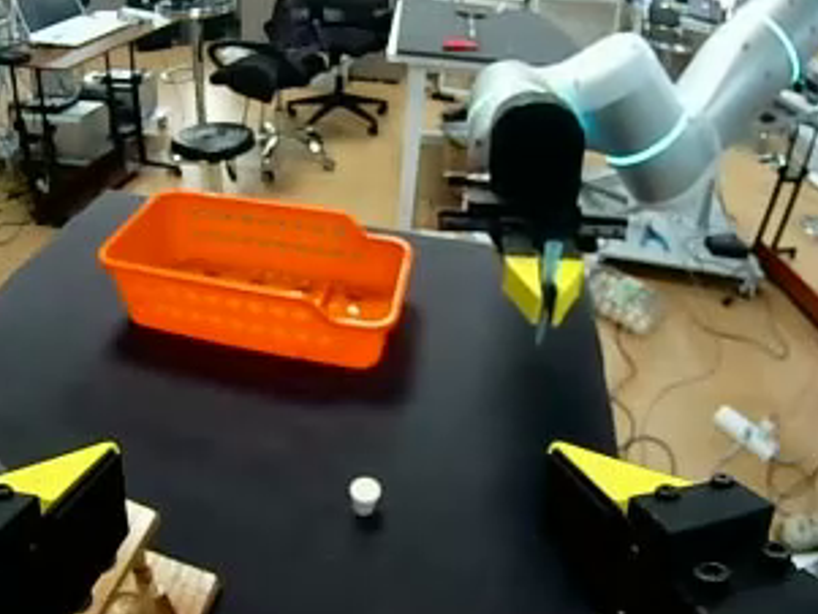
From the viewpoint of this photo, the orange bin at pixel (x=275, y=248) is 64.3 centimetres away.
